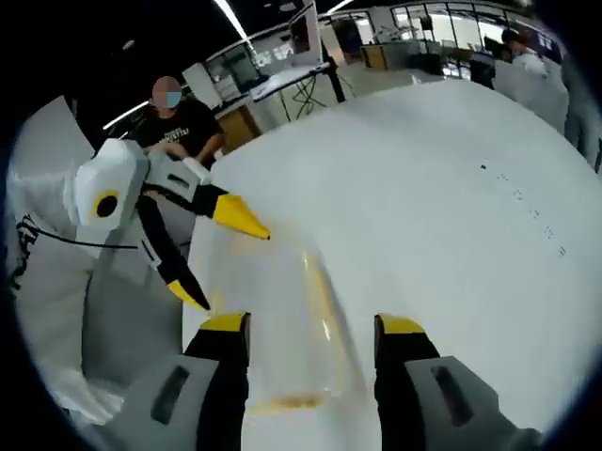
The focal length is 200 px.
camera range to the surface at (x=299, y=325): 212 mm.
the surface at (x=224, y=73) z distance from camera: 3685 mm.
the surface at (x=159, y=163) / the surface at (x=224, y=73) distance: 5746 mm.
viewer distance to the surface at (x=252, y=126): 1892 mm.
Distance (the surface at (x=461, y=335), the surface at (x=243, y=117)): 2120 mm.
